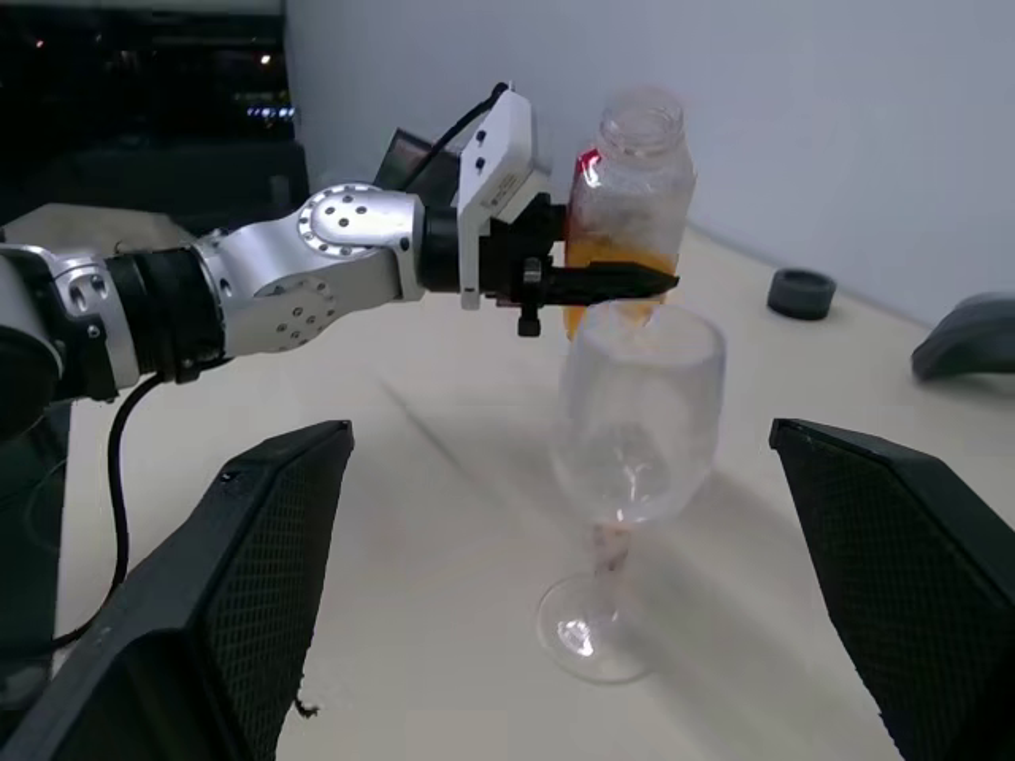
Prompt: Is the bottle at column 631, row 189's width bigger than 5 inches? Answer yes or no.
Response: No.

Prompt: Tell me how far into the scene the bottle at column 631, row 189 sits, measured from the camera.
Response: 30.2 centimeters.

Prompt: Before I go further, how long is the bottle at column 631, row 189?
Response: 8.2 centimeters.

